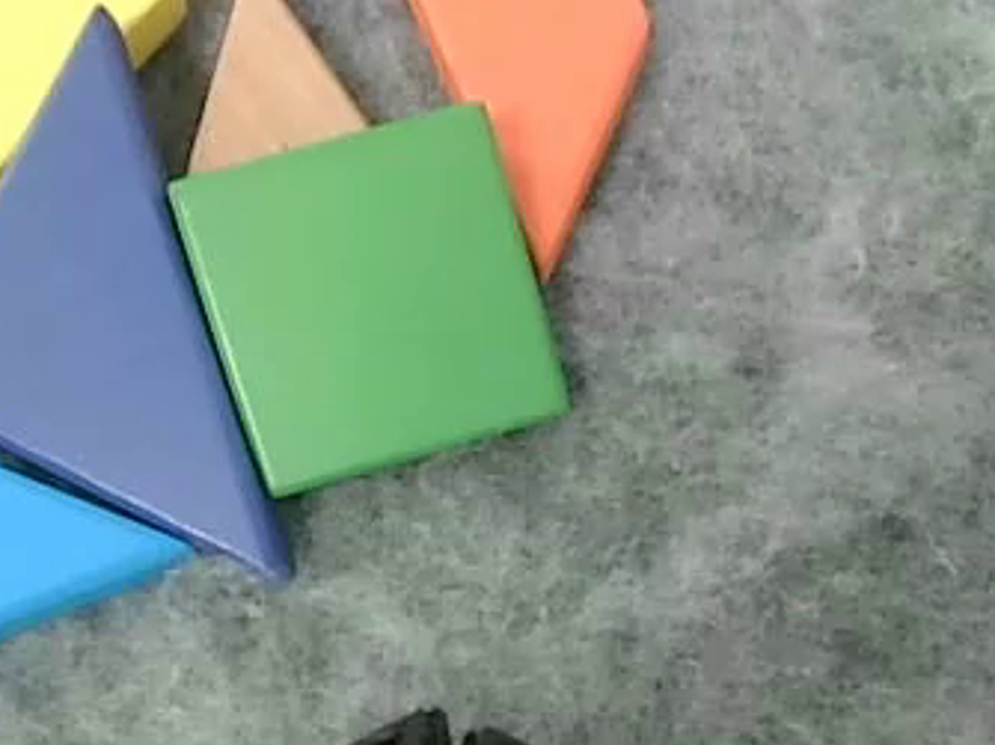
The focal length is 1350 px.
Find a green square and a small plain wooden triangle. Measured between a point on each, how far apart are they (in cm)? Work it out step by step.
Green square: at (366, 298), depth ≈ 14.7 cm
Small plain wooden triangle: at (274, 99), depth ≈ 15.5 cm
Offset in the image plane ≈ 2.7 cm
Depth offset = 15.5 - 14.7 = 0.8 cm
Straight-line distance = √(offset in the image plane² + depth offset²) = √(2.7² + 0.8²) = 2.8 cm
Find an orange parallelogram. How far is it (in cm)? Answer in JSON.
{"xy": [524, 10], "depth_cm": 15.8}
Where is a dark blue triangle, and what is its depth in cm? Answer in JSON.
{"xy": [93, 310], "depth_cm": 14.6}
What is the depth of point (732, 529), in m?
0.15
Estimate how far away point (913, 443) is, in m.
0.16
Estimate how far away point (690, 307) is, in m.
0.16
